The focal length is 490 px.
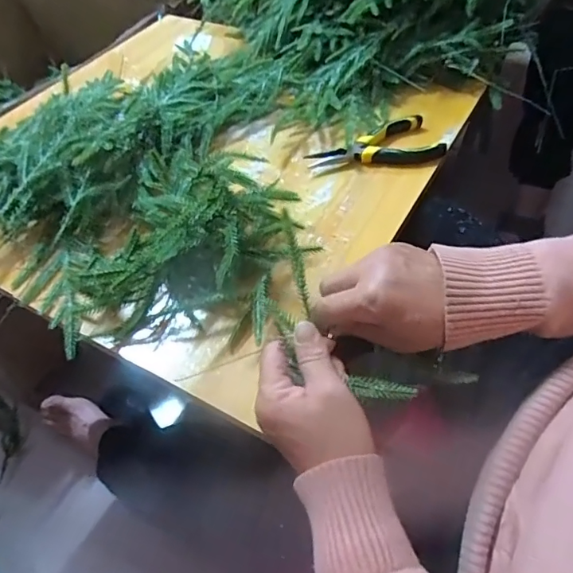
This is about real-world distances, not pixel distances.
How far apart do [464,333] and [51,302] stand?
1.215ft

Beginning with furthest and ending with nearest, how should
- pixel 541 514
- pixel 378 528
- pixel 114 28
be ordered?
pixel 114 28 > pixel 378 528 > pixel 541 514

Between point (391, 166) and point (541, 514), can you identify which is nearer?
point (541, 514)

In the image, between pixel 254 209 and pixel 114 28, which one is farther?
pixel 114 28

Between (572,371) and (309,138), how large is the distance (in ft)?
1.385

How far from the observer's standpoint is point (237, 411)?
383 mm

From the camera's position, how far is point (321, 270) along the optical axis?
472 mm

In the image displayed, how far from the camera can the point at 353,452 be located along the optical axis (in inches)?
11.44

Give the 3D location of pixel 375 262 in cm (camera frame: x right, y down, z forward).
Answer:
(5.9, -1.6, 32.3)

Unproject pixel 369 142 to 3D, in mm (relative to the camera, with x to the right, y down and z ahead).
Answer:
(99, -171, 583)

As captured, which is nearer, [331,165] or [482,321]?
[482,321]

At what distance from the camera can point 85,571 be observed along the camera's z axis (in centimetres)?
78.3

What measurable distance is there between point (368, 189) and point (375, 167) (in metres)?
0.038

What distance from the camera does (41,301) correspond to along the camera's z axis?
475 mm

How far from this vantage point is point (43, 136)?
1.699 feet

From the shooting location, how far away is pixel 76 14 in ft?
3.523

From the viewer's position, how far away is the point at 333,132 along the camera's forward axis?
61.6 cm

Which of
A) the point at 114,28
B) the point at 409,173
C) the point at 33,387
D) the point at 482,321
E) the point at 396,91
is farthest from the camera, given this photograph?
the point at 114,28

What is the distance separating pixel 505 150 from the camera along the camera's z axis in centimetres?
110.0

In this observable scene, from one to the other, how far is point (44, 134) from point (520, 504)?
539mm

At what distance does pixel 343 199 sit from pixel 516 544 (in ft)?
1.216

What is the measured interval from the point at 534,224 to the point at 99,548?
1085 mm

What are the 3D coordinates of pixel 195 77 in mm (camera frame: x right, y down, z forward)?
(-121, -278, 653)
